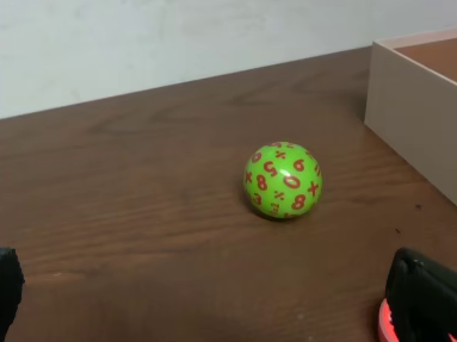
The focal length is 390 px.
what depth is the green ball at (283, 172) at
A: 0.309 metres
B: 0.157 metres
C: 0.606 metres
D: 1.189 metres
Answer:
A
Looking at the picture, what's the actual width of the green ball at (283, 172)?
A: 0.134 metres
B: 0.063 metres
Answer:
B
